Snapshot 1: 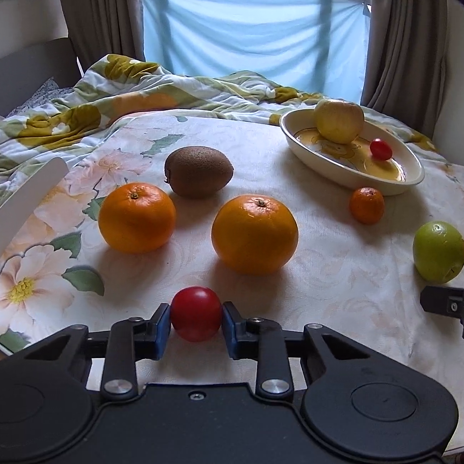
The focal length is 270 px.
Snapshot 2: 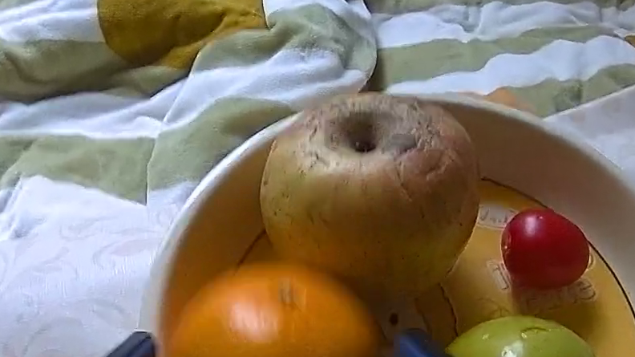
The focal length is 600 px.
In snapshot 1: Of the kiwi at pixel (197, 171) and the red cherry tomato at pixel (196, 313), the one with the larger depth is the kiwi.
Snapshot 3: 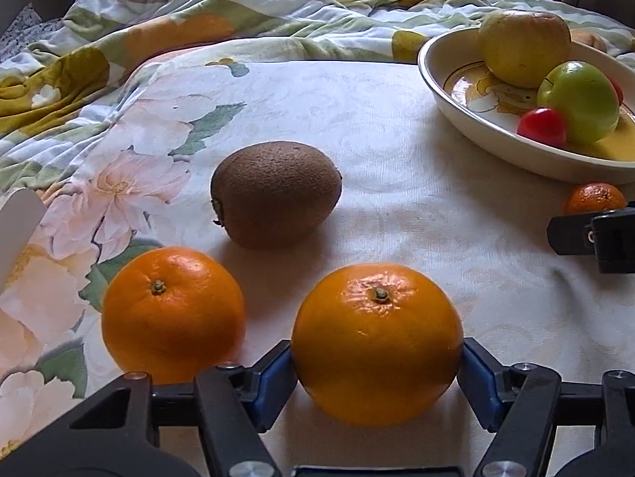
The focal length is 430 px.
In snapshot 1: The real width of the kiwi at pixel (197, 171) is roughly 63 millimeters.
